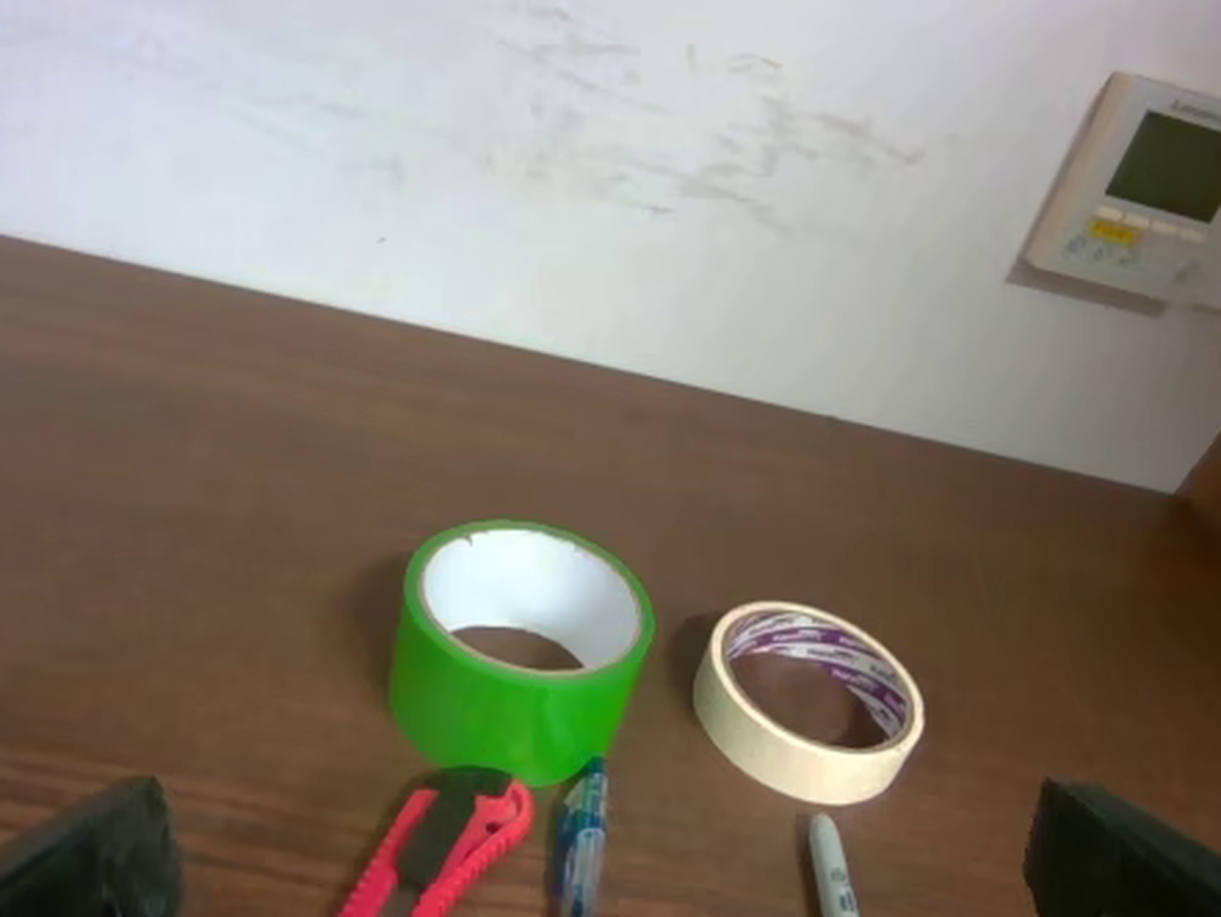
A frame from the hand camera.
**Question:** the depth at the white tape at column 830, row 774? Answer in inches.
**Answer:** approximately 13.0 inches

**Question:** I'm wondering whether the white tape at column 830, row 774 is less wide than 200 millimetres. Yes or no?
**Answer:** yes

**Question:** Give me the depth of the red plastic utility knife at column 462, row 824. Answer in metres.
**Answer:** approximately 0.279 metres

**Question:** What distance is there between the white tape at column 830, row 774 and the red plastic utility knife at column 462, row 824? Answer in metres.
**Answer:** approximately 0.137 metres

